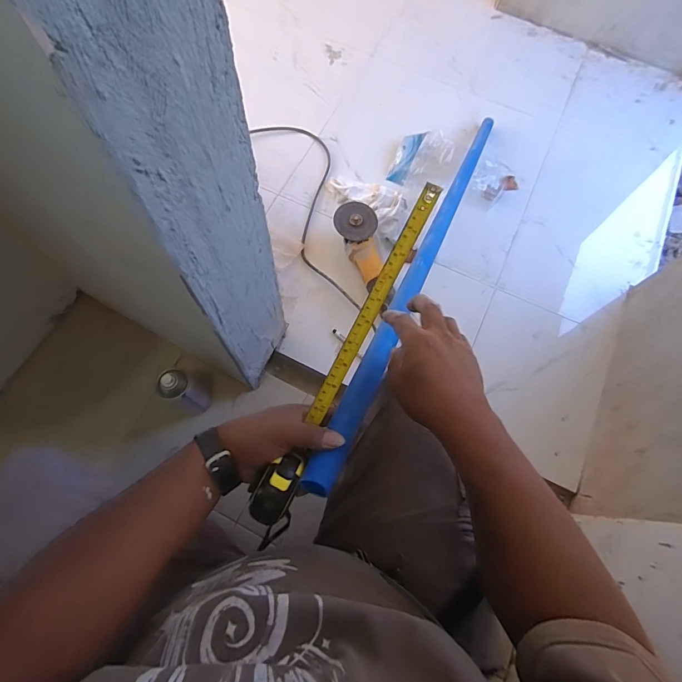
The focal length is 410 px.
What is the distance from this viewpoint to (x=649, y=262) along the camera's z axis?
3.406 feet

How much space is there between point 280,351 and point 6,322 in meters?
0.561

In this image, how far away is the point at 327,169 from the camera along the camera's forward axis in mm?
1092

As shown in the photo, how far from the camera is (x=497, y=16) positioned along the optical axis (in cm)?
133.7

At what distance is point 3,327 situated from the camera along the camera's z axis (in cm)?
83.0

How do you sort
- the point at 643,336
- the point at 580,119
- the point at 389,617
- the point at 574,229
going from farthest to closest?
the point at 580,119 > the point at 574,229 > the point at 643,336 > the point at 389,617

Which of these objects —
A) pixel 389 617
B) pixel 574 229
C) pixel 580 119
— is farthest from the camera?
pixel 580 119

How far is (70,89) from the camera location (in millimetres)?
234

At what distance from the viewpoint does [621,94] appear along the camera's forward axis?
4.099ft

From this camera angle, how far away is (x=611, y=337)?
98.0cm

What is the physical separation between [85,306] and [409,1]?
1420 millimetres

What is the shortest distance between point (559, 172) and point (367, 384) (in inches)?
41.03

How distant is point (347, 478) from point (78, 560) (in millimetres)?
294

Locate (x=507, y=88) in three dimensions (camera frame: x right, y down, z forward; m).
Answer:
(0.505, -0.767, 1.233)

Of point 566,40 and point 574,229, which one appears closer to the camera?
point 574,229

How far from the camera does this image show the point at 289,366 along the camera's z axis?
37.06 inches

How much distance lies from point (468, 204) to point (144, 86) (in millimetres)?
945

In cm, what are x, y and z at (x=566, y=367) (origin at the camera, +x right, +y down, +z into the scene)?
(51.9, 6.2, 93.3)

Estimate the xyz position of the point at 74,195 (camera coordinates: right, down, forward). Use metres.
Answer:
(-0.590, -0.322, 0.898)

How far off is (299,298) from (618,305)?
31.10 inches

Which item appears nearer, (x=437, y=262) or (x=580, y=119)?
(x=437, y=262)

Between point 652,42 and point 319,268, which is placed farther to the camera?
point 652,42

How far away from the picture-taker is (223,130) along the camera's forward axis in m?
0.385
